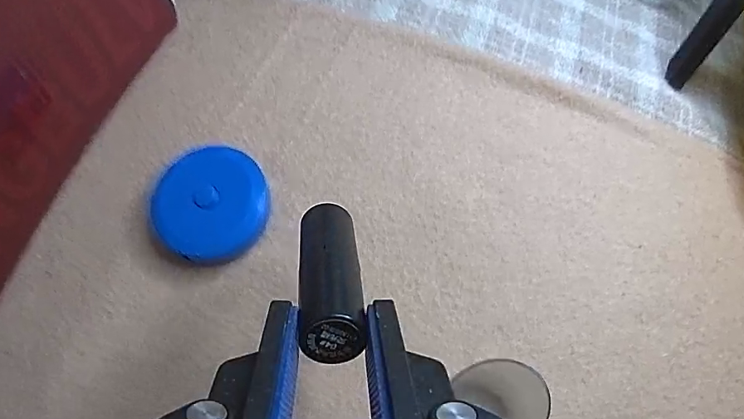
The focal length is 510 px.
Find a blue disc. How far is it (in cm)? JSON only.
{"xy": [210, 204], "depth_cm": 20.0}
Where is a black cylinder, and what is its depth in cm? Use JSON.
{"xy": [335, 335], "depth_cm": 11.7}
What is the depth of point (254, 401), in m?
0.081
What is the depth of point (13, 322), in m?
0.195
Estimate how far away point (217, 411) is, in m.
0.077
